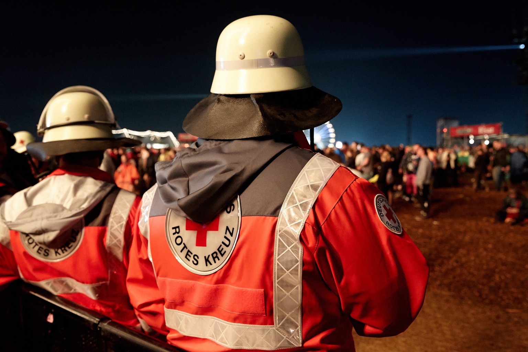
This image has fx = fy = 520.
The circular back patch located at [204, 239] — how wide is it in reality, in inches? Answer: 7.1 inches
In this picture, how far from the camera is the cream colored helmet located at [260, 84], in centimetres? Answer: 129.1 centimetres
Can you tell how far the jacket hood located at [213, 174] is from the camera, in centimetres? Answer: 117.1 centimetres
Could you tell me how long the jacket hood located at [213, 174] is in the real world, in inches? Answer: 13.0 inches
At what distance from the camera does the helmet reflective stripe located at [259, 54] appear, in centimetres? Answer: 130.6 centimetres
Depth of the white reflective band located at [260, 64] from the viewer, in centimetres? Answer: 130.3 centimetres
